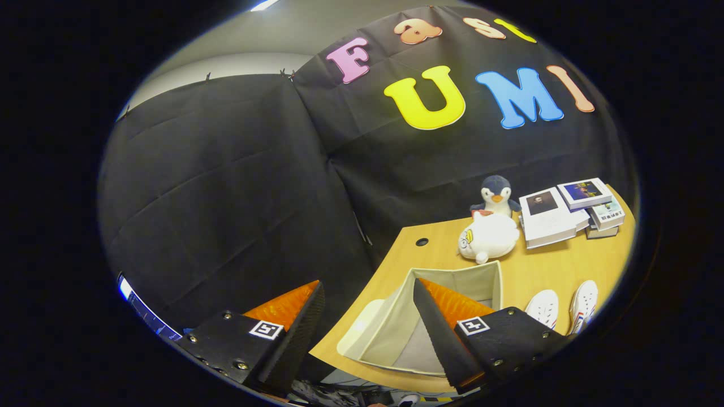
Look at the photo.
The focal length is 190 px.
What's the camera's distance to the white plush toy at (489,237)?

42.5 cm

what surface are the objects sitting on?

a light wooden table

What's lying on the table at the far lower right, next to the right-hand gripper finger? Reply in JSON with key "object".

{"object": "pair of white shoes"}

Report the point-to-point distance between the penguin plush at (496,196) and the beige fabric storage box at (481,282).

33.4 cm

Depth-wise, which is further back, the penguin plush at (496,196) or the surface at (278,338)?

the penguin plush at (496,196)

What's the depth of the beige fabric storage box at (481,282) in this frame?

28.9 cm

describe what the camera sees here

A fisheye view past two black and orange gripper fingers shows a table with plush toys, a bin, shoes and stacked boxes or books, in front of a black curtain with colorful letters on it.

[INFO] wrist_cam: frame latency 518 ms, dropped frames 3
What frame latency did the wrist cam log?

The wrist cam logged a frame latency of 518 ms.

